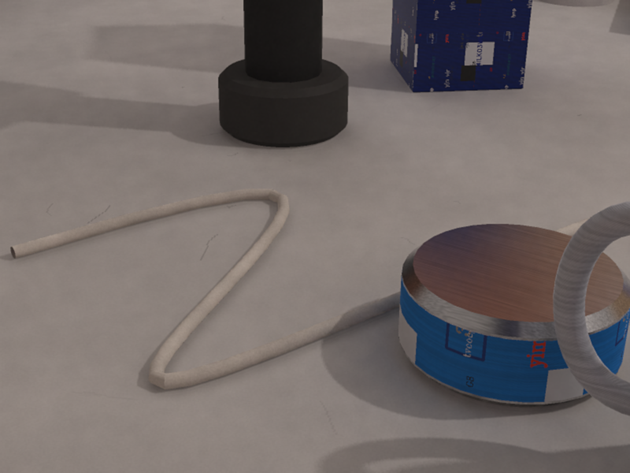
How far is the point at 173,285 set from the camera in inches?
16.77

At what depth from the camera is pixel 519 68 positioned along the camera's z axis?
26.34 inches

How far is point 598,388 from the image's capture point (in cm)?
31.2

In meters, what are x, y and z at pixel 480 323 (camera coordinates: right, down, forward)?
(0.056, 0.030, 0.337)

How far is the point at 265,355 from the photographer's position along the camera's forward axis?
1.219 feet

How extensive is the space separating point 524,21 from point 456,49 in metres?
0.049

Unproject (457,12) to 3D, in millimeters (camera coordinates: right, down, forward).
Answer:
(93, -146, 646)

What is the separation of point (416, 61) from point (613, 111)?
131 mm

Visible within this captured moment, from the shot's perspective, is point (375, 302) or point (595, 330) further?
point (375, 302)

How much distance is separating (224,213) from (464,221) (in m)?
0.119

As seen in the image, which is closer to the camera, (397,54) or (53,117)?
(53,117)

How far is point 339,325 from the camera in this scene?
1.282 feet

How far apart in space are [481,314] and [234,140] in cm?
27.9

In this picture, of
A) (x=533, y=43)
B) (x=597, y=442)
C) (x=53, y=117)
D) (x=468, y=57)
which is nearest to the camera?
(x=597, y=442)

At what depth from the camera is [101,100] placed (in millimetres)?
647

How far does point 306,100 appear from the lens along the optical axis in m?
0.560

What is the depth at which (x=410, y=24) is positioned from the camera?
0.662 metres

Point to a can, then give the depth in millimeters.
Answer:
[503, 314], 339 millimeters
